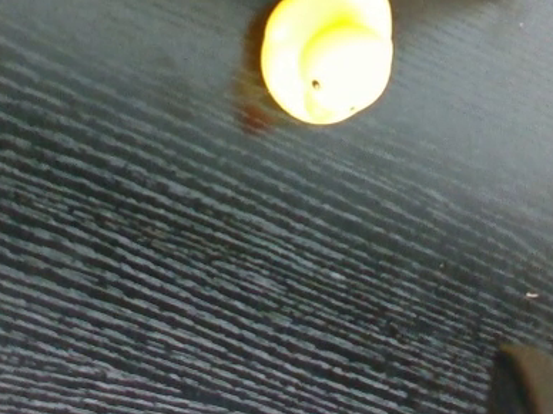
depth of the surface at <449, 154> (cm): 34.1
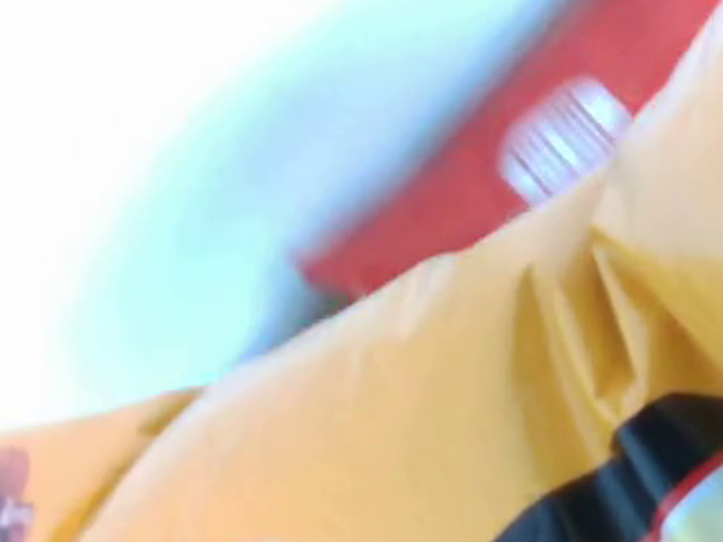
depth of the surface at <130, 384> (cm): 38.4
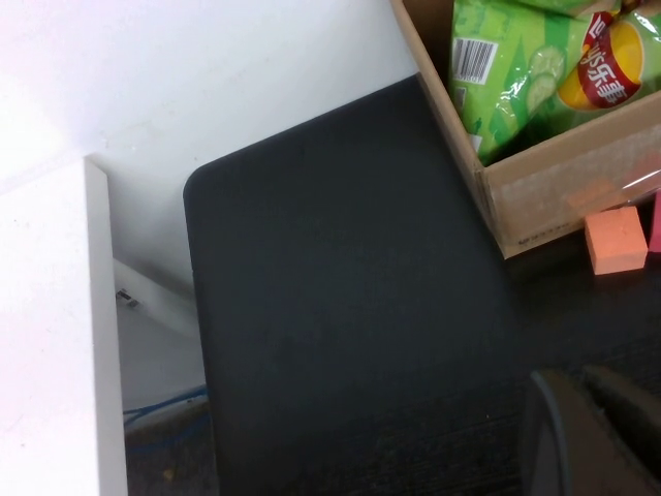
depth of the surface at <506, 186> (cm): 40.4
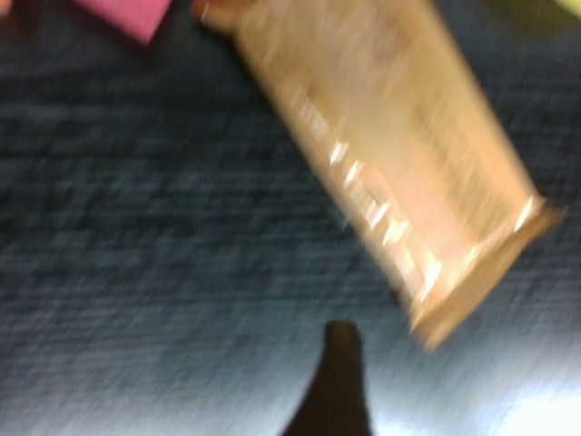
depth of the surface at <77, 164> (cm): 17.0
